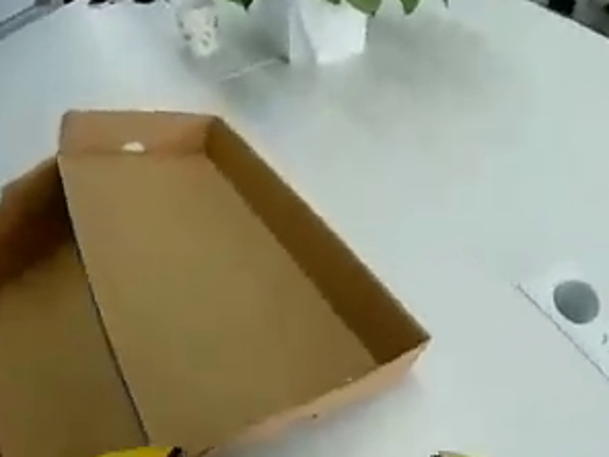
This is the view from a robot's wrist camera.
Prompt: I'd like the distance from the camera to the spot at [336, 33]. Round it. Tell me briefly.
Response: Roughly 53cm.

Prompt: Measure the spot at [566, 437] to the spot at [585, 388], straight line. Round it. Tell me briefly.
Response: It comes to 4cm.

Prompt: Depth order question: does the spot at [535, 420] come after the spot at [461, 283] going away from the camera?
Response: No

